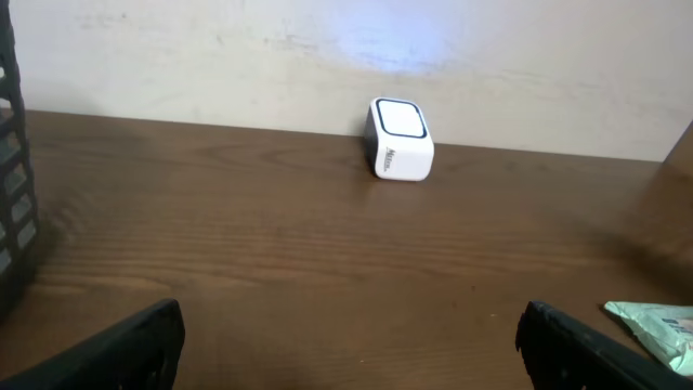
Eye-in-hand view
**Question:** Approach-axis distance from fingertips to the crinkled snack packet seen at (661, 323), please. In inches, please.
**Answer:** approx. 6.8 in

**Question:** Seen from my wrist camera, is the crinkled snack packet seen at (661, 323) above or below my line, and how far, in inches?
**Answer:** down: 7.1 in

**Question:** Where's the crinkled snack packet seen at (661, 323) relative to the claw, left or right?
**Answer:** right

